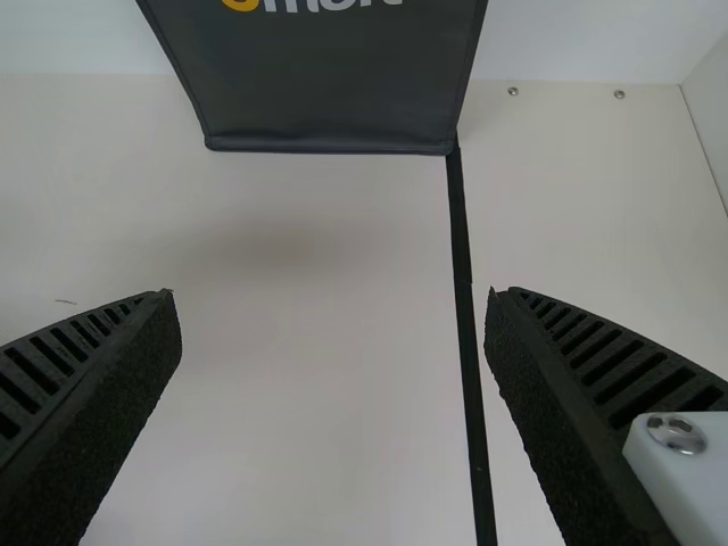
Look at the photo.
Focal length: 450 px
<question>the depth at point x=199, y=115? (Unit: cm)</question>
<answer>The distance between the lens and point x=199, y=115 is 49.1 cm.</answer>
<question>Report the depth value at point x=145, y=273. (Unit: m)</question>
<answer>The camera is separated from point x=145, y=273 by 0.471 m.</answer>
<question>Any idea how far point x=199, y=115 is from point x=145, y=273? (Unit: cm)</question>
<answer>Point x=199, y=115 and point x=145, y=273 are 18.3 cm apart.</answer>
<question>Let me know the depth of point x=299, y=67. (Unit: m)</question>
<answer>Along the camera's viewing axis, point x=299, y=67 is 0.428 m out.</answer>
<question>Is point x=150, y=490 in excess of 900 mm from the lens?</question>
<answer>no</answer>
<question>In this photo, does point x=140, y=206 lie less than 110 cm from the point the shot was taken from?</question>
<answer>yes</answer>
